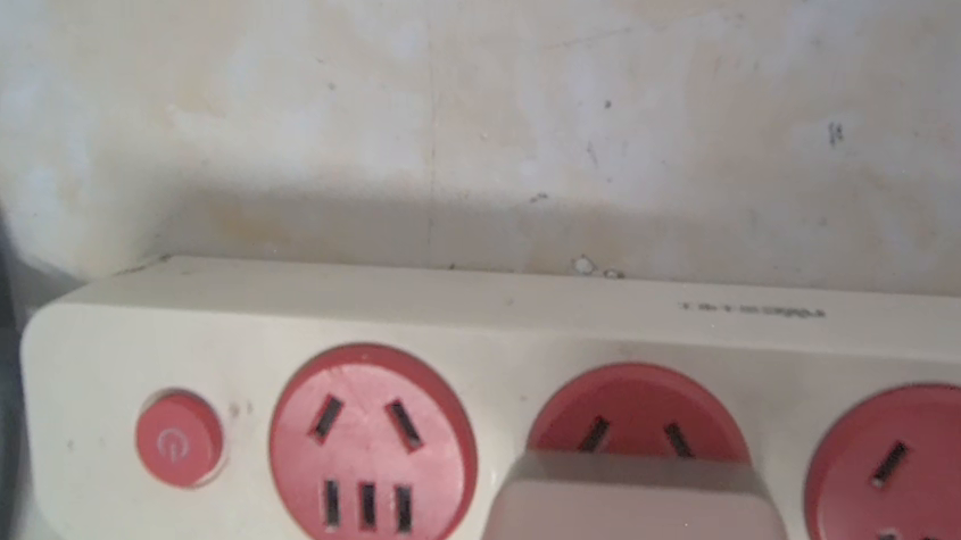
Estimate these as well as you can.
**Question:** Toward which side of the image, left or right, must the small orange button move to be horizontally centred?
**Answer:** Right

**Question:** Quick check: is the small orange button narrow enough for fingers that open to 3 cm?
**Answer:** Yes

